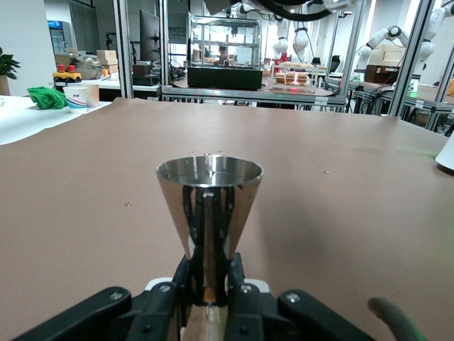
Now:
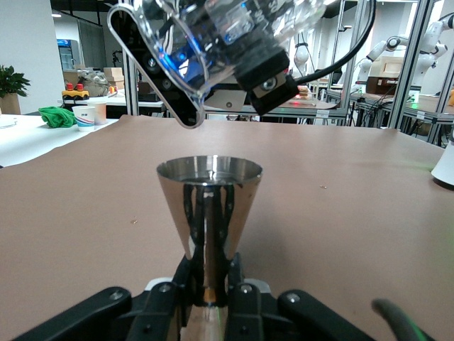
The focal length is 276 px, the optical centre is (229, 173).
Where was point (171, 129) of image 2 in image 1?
[166, 113]
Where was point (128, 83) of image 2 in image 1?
[122, 65]
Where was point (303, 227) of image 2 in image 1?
[307, 212]
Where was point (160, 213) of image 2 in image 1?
[156, 196]
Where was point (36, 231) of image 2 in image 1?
[22, 214]
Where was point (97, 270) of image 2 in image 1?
[88, 254]
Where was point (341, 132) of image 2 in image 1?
[341, 118]
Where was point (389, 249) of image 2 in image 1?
[397, 235]
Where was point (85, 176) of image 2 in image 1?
[76, 158]
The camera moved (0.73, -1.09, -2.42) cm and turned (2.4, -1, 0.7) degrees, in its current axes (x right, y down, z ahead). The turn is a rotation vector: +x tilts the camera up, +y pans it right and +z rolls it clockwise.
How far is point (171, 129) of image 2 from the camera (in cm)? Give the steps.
In image 1: (166, 113)
Lens distortion: small
Without the rotation = (166, 113) rotated by (-2.4, 1, -0.7) degrees = (171, 126)
Disparity in y = 126 - 129 = -3 px, too small to triangulate
Estimated depth ≈ 102.7 cm
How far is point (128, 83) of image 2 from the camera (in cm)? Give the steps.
In image 1: (122, 65)
Lens distortion: small
Without the rotation = (122, 65) rotated by (-2.4, 1, -0.7) degrees = (128, 80)
Disparity in y = 80 - 83 = -3 px, too small to triangulate
Estimated depth ≈ 116.9 cm
